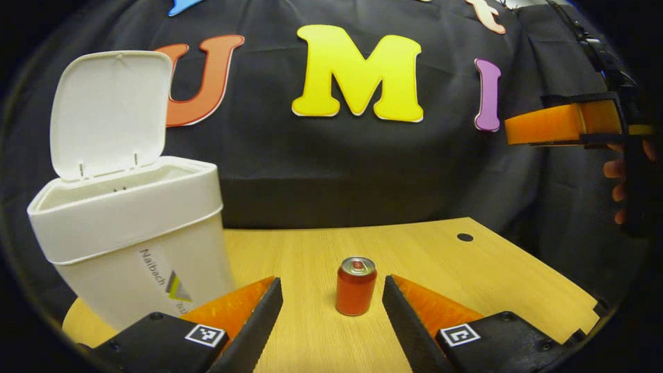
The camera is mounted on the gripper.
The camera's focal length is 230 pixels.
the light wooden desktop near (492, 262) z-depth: 16.8 inches
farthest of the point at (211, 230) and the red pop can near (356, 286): The red pop can near (356, 286)
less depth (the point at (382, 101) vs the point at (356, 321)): The point at (356, 321)
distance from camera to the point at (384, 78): 19.3 inches
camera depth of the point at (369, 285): 11.4 inches
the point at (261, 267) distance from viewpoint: 17.4 inches
